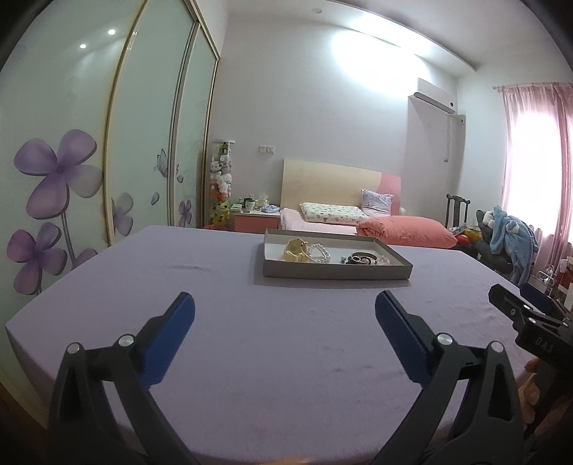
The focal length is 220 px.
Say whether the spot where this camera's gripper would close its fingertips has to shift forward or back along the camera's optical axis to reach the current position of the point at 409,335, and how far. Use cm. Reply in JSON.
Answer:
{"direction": "back", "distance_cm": 5.7}

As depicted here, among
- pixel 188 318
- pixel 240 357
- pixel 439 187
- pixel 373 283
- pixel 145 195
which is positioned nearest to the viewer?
pixel 188 318

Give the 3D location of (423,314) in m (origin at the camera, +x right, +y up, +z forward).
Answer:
(0.238, -0.139, 0.306)

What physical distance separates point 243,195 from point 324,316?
7.321 feet

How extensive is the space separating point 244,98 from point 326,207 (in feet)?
5.02

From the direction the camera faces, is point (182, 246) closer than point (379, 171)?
Yes

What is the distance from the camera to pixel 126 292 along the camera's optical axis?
28.1 cm

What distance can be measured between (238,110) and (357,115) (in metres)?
1.38

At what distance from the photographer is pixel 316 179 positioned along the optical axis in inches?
92.88

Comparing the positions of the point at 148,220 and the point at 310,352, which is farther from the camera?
the point at 148,220

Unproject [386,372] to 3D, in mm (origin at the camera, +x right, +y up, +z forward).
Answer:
(116, -161, 197)

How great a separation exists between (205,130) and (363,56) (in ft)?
7.19

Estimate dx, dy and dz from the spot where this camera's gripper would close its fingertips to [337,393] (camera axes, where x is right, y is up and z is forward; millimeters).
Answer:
(52, -126, 44)

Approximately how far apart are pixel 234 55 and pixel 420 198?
3003mm

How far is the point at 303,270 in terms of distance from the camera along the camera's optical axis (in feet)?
1.32

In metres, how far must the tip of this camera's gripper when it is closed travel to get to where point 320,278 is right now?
0.30

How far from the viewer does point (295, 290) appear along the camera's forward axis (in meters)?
0.37

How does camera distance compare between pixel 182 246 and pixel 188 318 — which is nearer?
pixel 188 318

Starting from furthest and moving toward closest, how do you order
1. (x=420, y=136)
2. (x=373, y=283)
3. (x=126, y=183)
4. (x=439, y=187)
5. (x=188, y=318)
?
(x=439, y=187), (x=420, y=136), (x=126, y=183), (x=373, y=283), (x=188, y=318)

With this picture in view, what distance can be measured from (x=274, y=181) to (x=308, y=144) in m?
0.57

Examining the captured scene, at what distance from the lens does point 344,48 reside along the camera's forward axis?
76.99 inches

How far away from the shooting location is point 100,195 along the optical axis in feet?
2.21

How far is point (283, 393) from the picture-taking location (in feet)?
0.57

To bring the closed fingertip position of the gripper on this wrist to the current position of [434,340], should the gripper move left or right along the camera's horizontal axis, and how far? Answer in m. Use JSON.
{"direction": "right", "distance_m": 0.059}

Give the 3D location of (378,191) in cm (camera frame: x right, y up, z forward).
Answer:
(110.0, 49.9, 243.4)

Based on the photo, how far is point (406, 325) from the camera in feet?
0.26

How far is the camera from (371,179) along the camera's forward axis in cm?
240.2
